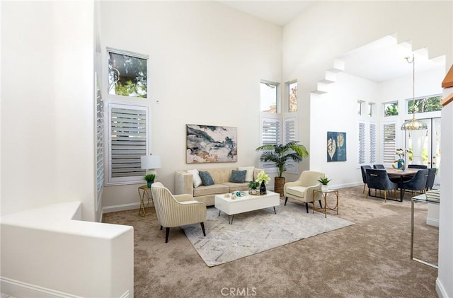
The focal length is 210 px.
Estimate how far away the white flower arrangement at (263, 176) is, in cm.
448.4
